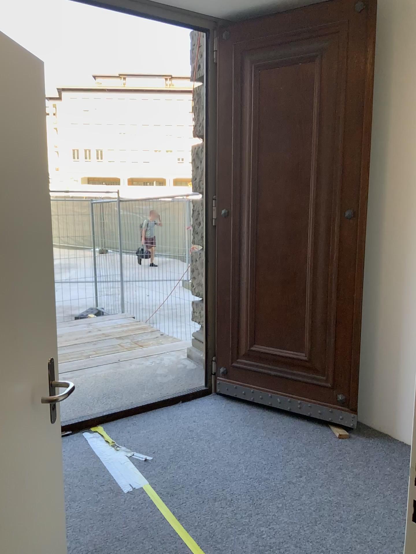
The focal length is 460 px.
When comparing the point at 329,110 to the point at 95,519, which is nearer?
the point at 95,519

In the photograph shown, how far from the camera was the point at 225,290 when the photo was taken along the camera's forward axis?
371cm

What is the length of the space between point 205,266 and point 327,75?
1677 millimetres

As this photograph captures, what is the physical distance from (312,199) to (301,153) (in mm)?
323

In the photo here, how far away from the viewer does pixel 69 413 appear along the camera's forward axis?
3.36m

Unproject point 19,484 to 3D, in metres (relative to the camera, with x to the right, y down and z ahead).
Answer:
(-0.52, 0.59, 1.28)

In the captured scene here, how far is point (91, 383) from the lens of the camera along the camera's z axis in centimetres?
396

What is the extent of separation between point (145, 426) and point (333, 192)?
2.08 m

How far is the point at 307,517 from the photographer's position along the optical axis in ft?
7.68

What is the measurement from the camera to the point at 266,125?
10.8 feet

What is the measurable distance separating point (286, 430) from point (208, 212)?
1.75m

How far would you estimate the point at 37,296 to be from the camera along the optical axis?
53.5 inches

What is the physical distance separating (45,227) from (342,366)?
2.40 m

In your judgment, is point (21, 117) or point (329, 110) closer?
point (21, 117)

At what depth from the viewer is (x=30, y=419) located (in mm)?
1326

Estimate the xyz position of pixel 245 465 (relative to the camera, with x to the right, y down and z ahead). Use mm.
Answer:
(229, 1179, 2803)

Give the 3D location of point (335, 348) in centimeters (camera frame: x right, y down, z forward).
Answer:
(88, 53, 318)

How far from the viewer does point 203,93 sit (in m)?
3.65

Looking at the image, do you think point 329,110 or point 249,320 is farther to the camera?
point 249,320

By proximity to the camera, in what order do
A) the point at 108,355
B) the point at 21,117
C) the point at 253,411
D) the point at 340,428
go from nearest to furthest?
the point at 21,117
the point at 340,428
the point at 253,411
the point at 108,355

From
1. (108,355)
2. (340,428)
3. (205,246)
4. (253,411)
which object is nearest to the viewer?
(340,428)

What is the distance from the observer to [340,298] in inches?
123

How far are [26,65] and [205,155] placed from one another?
252 cm
